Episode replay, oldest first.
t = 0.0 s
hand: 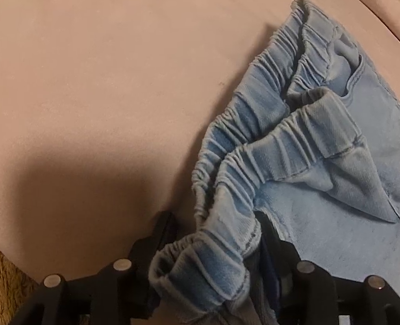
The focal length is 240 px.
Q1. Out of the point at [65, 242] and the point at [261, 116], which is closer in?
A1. the point at [65, 242]

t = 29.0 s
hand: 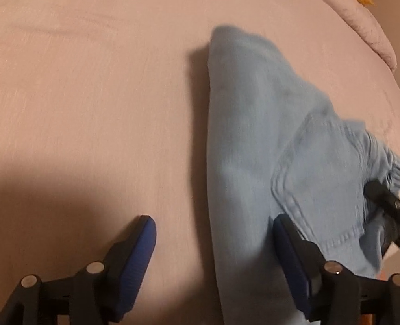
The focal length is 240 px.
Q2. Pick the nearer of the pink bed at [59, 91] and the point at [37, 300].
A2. the point at [37, 300]

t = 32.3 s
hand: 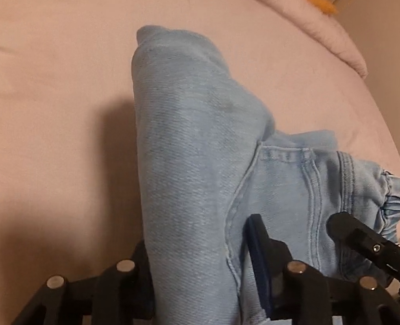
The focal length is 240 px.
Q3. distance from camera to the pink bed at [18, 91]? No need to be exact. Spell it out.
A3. fifteen centimetres

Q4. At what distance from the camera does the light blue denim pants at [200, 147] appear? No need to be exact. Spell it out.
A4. ten centimetres

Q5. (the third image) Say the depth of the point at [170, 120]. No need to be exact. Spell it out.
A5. ten centimetres

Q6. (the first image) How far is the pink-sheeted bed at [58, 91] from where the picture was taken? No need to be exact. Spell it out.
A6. eleven centimetres

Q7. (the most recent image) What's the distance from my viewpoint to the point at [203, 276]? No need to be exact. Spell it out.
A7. eight centimetres

